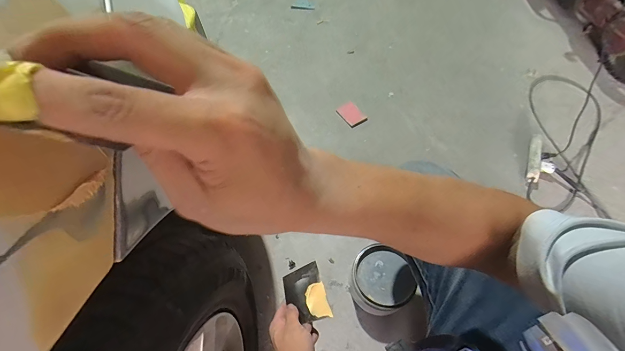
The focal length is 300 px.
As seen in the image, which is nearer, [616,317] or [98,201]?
[98,201]

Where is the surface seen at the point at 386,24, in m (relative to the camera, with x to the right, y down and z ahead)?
(0.337, -0.689, 1.364)

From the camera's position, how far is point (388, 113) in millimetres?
1072

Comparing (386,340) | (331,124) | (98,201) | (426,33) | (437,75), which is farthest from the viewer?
(426,33)

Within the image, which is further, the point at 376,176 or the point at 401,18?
the point at 401,18

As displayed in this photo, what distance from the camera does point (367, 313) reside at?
0.737 metres

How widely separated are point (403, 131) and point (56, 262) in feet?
3.344

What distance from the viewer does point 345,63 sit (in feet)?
4.040

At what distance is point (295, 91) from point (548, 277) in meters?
1.021

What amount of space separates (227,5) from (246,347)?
1.478 meters

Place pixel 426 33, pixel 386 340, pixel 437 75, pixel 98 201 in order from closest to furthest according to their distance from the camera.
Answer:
pixel 98 201, pixel 386 340, pixel 437 75, pixel 426 33

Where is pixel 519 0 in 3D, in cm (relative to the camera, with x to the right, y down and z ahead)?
(88.4, -74.7, 126.9)

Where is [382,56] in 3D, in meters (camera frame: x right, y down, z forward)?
(0.293, -0.498, 1.251)

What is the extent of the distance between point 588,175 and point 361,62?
0.878m

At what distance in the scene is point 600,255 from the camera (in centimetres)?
21.1

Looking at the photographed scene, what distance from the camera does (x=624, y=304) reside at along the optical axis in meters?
0.195

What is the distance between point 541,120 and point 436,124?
0.375 m

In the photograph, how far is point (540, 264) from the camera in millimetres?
234

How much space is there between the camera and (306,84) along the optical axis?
3.831ft

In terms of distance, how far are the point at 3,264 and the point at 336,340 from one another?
2.354ft

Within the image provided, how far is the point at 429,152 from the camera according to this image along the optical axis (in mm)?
976

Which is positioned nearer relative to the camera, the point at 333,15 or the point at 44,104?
the point at 44,104

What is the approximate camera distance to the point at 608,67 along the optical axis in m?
1.170
